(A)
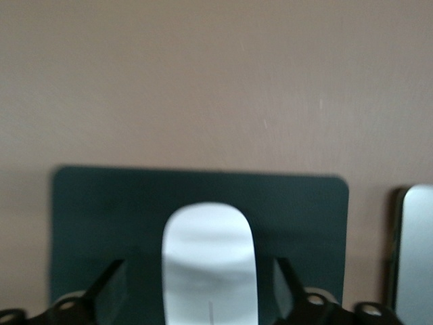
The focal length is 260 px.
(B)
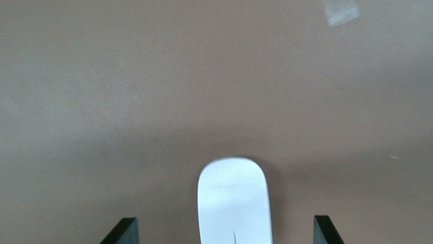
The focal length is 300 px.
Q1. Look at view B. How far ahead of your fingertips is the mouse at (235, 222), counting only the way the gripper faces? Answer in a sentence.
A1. Along where the gripper points, the separation between its tips and the mouse at (235, 222) is 0.086 meters.

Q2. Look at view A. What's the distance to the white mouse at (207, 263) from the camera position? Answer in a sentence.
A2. Along the camera's viewing axis, the white mouse at (207, 263) is 0.177 meters out.

